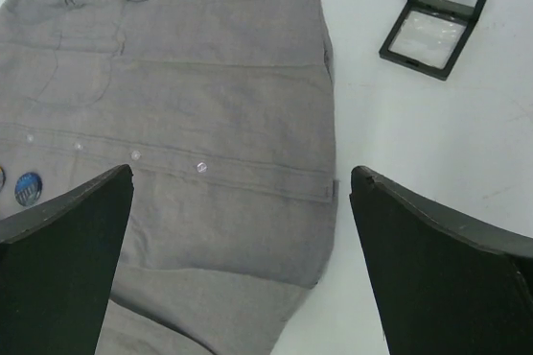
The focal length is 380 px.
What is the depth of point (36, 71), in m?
0.543
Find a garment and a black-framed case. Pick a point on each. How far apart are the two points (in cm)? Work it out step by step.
Garment: at (92, 75), depth ≈ 50.1 cm
Black-framed case: at (454, 11), depth ≈ 35.9 cm
Offset in the image plane ≈ 40.9 cm
Depth offset = 50.1 - 35.9 = 14.2 cm
Distance = √(offset in the image plane² + depth offset²) = √(40.9² + 14.2²) = 43.3 cm
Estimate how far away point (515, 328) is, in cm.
6.2
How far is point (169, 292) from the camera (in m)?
0.385
